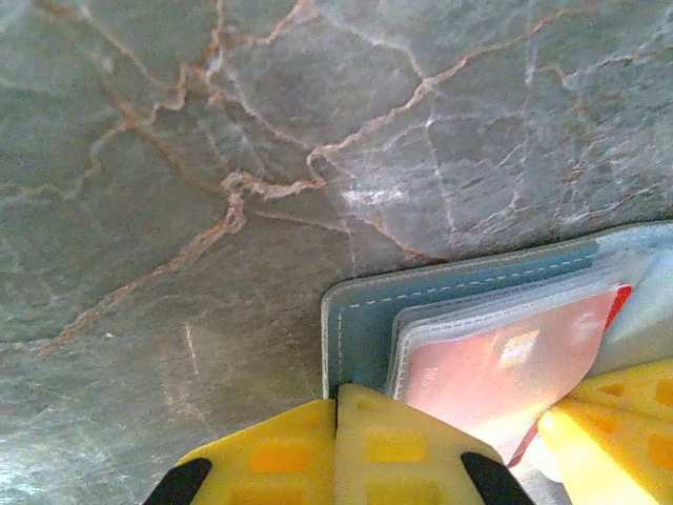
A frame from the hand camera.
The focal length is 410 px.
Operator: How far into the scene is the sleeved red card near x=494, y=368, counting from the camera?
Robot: approx. 90 mm
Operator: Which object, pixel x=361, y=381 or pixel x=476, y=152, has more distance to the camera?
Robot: pixel x=361, y=381
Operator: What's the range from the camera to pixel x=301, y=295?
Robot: approx. 74 mm
